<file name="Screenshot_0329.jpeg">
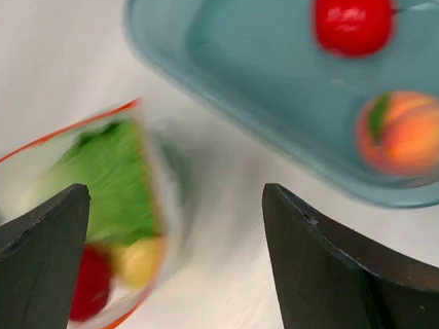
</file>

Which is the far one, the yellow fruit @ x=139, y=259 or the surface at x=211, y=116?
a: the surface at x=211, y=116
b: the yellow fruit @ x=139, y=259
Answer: a
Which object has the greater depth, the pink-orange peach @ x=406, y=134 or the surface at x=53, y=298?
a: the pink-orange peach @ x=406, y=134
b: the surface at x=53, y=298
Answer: a
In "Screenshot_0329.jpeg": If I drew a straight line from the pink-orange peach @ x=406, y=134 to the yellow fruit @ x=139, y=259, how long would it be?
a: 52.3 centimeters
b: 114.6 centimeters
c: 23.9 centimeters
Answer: c
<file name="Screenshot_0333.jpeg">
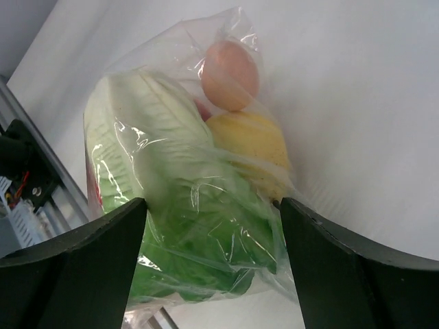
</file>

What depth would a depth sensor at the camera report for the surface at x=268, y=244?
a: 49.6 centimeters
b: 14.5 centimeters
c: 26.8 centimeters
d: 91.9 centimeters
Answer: b
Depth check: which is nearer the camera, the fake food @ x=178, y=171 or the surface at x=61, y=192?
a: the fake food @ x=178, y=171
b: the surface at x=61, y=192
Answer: a
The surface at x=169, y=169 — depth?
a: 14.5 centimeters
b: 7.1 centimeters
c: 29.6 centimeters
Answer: a
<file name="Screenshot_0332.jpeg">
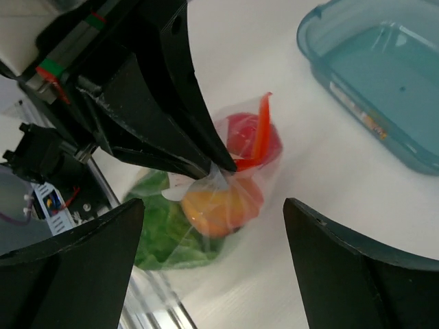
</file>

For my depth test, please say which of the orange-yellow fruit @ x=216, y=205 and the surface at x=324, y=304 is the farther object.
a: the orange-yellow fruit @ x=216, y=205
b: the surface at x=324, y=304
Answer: a
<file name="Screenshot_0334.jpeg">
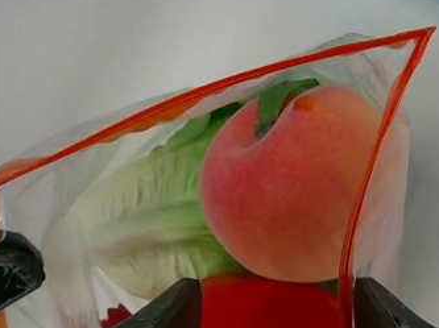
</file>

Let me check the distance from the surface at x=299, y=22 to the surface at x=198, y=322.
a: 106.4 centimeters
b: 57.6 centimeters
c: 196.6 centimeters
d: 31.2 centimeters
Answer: d
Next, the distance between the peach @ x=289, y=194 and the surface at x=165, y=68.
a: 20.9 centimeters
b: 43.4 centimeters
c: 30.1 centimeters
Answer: c
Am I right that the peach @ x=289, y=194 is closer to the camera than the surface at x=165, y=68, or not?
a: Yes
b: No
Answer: a
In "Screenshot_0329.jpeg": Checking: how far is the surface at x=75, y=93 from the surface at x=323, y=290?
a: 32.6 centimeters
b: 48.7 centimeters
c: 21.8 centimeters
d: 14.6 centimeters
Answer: b
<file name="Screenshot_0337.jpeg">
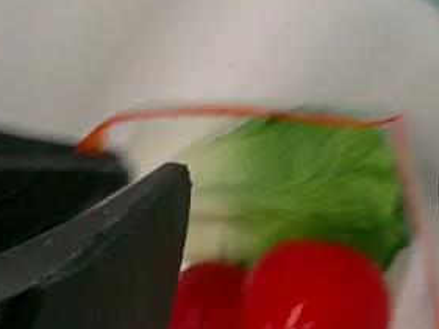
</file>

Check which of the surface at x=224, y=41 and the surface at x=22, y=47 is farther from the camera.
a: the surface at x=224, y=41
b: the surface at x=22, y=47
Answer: b
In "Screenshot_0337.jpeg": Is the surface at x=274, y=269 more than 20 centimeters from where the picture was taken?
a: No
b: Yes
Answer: b
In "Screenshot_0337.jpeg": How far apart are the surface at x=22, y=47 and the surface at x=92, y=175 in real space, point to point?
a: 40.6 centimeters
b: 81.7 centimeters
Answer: a
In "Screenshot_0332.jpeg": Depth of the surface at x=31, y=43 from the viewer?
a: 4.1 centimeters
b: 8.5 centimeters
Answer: b
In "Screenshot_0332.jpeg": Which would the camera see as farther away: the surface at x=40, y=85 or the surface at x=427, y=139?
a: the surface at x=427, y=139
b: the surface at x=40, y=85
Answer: a
